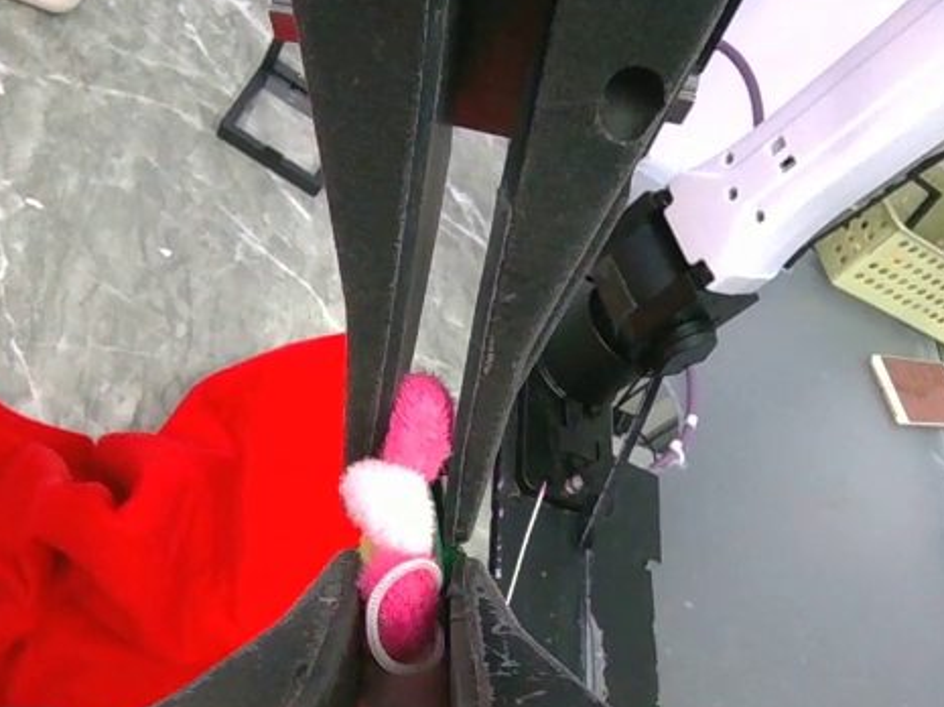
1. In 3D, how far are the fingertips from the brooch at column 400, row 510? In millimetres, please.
25
